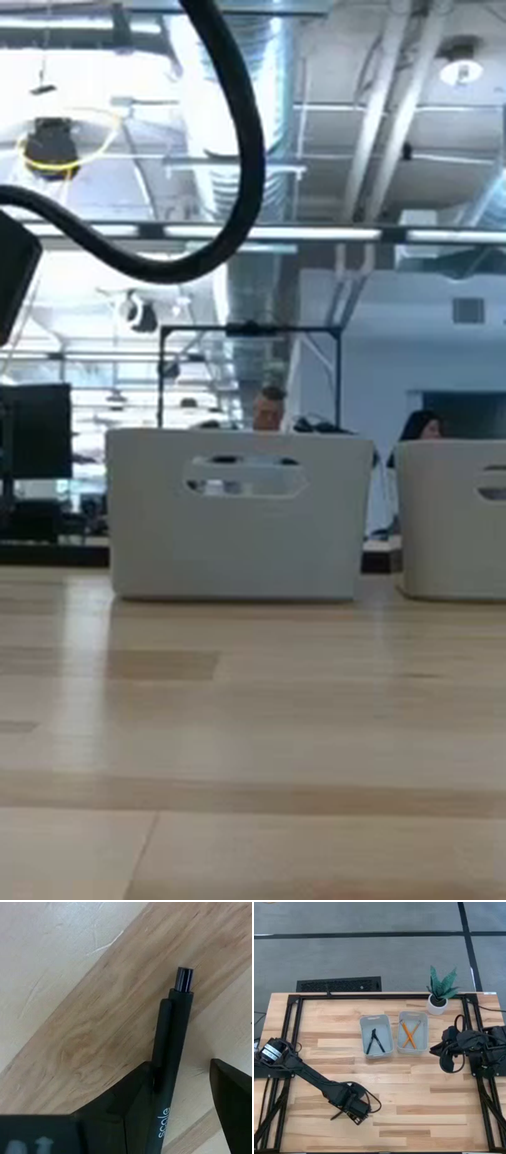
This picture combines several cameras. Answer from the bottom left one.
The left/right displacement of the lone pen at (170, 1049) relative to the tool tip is 0.005 m left.
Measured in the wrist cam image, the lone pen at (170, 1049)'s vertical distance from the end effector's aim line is 0.016 m up.
